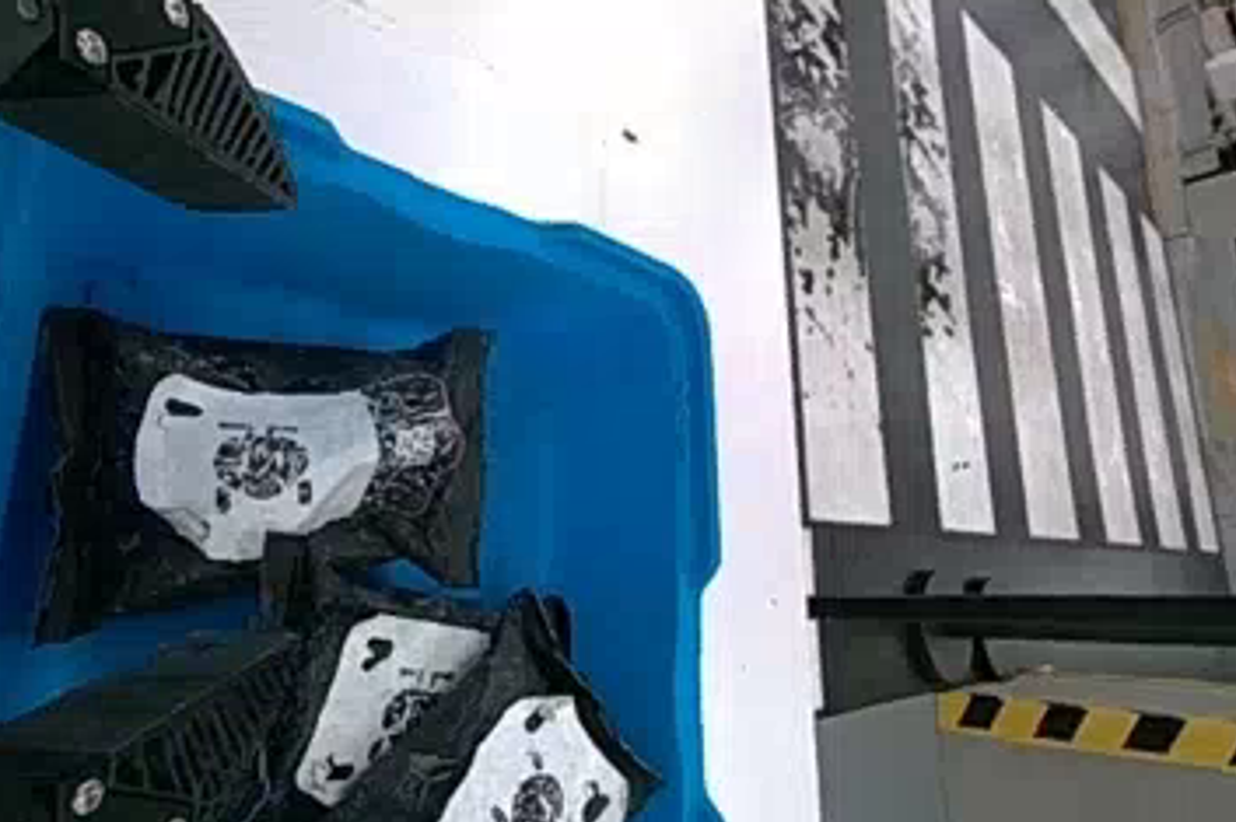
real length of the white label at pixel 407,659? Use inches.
~2 inches.
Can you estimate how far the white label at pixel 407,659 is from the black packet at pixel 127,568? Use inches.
~3 inches.
